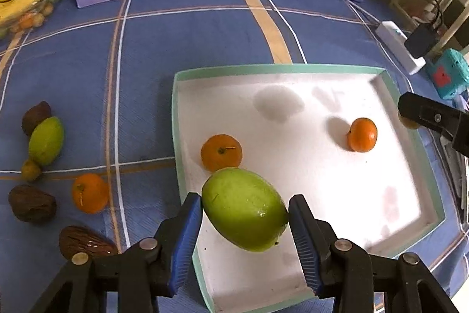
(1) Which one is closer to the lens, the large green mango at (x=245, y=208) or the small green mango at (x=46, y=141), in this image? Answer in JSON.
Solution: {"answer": "large green mango"}
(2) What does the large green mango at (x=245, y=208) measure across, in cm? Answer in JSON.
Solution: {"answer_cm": 4.6}
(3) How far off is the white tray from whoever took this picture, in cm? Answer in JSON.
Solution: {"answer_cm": 22.5}
